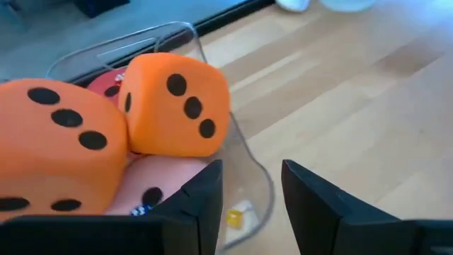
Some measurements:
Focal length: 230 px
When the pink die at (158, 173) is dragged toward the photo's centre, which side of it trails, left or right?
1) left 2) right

1

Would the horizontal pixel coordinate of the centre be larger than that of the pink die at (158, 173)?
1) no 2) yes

2

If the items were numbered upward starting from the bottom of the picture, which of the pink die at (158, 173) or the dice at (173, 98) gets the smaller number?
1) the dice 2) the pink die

2

